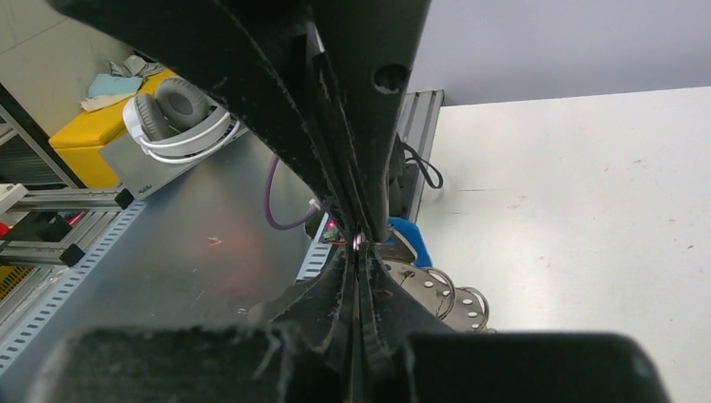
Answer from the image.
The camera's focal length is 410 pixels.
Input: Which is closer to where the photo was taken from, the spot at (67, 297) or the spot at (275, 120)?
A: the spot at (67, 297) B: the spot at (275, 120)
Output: B
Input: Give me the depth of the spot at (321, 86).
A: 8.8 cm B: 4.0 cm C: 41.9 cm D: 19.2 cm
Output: A
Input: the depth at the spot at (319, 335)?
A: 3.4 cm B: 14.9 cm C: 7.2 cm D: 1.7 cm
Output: C
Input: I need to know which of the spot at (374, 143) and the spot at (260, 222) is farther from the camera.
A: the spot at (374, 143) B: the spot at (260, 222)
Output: B
